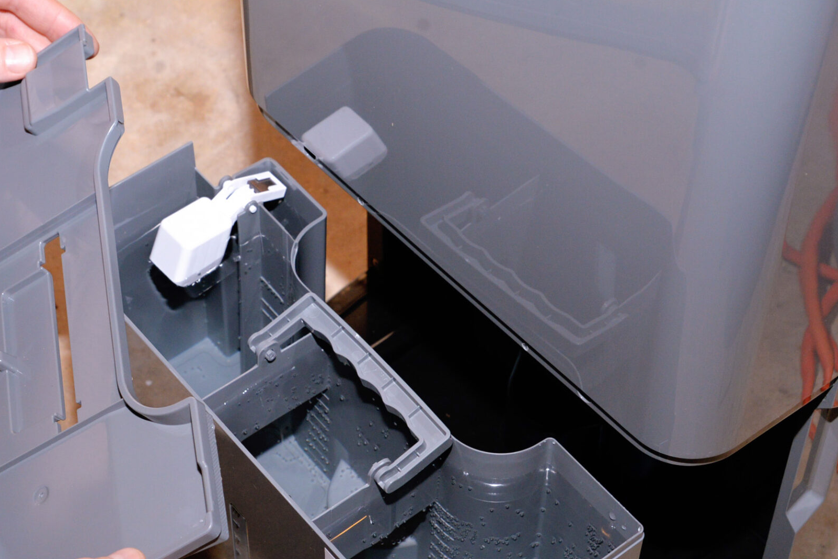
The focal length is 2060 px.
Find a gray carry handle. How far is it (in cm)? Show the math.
Location: (368, 376)
Opposite edges: (287, 309), (435, 460)
Apparent size = sqrt((435 - 287)^2 + (460 - 309)^2) = 211 px
Real size ≈ 11.3 cm
Distance from the camera = focal length * real size / apparent size = 2060 * 11.3 / 211 = 110.3 cm
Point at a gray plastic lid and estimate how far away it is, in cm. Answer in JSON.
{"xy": [27, 356], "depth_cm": 105.1}
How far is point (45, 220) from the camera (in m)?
1.06
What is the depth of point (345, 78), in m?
1.06
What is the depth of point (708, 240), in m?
0.90
